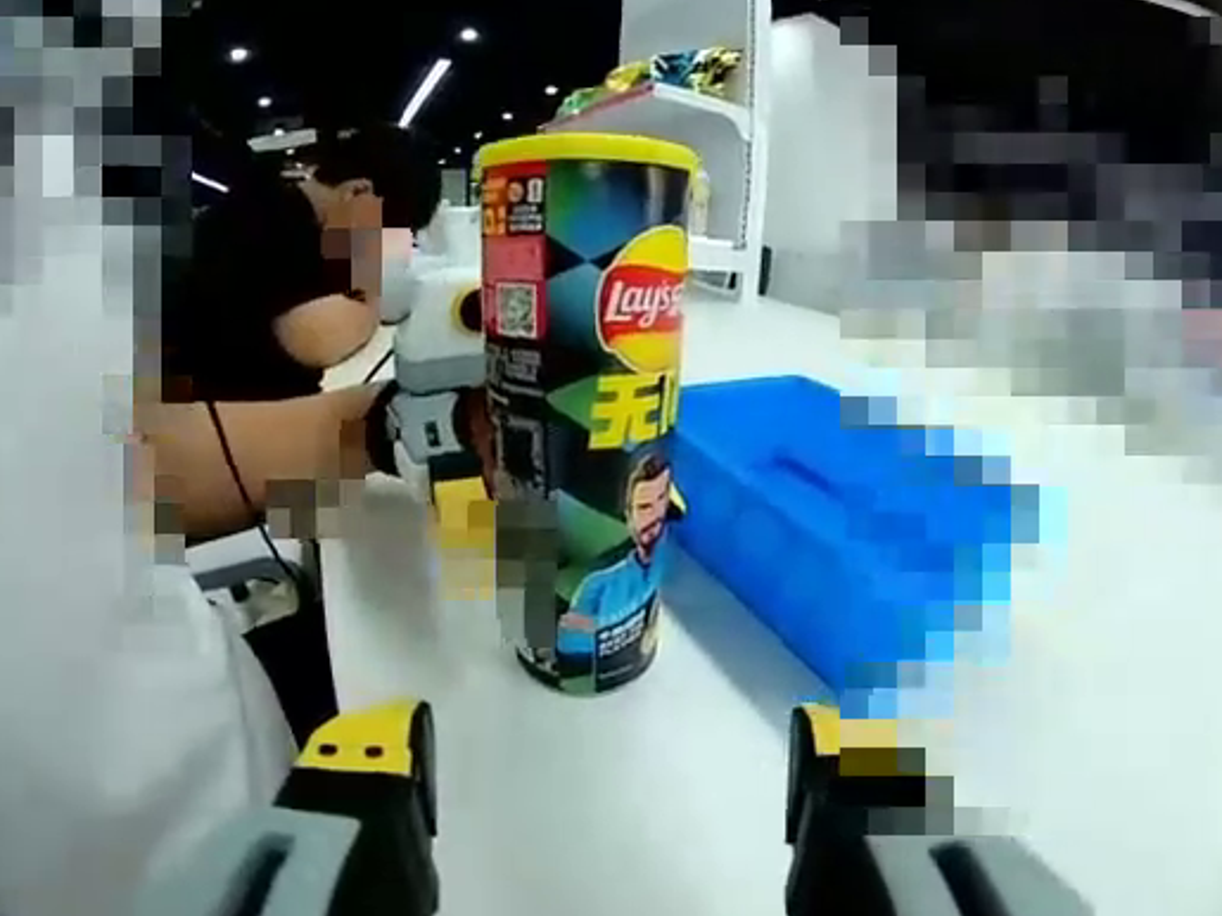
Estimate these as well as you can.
Operator: Please check if the can at x=584, y=212's width goes beyond 4.2 cm. Answer yes or no.
Robot: yes
Operator: Depth comparison between the can at x=584, y=212 and the blue box at x=886, y=492: which is farther? Answer in a sentence.
Robot: As for the can at x=584, y=212 and the blue box at x=886, y=492, the farther away is the blue box.
Operator: Tell me the distance from the viewpoint to the yellow lid at x=558, y=145. Answer in a sentence.
Robot: The distance between the lens and the yellow lid at x=558, y=145 is 10.6 cm.
